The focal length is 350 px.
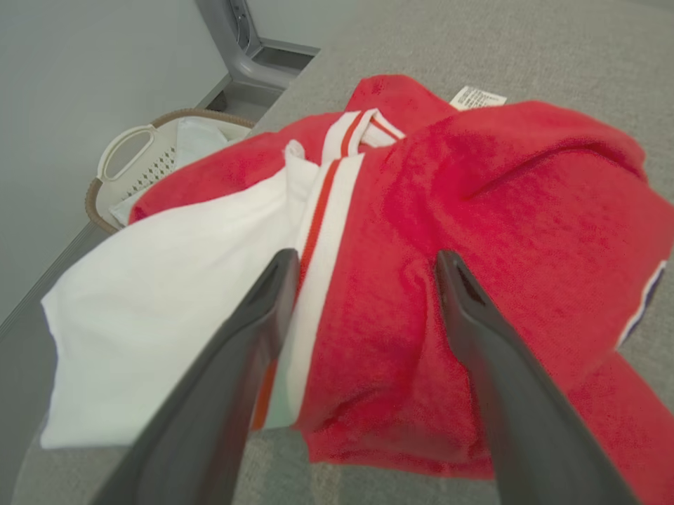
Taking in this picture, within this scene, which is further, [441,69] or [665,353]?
[441,69]

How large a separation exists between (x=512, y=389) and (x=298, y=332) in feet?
0.196

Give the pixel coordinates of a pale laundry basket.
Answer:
[132,150]

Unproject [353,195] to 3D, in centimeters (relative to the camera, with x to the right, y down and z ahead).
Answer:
(0.6, -2.0, 12.0)

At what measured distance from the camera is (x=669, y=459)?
92mm

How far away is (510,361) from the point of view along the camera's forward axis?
0.067m

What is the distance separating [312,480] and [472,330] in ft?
0.298

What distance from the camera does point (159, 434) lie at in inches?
2.32

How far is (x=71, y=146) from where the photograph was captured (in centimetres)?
47.8

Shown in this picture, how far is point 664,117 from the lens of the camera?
0.170 metres

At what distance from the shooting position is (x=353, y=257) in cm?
10.6

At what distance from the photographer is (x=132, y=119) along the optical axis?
21.33 inches

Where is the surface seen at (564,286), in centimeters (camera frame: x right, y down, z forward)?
(6.3, 0.9, 9.1)

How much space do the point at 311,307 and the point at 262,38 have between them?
0.794 m

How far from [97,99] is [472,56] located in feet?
1.672

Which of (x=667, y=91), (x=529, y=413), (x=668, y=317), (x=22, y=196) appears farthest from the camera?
(x=22, y=196)

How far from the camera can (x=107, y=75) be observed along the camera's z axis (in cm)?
48.5

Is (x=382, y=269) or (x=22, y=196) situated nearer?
(x=382, y=269)
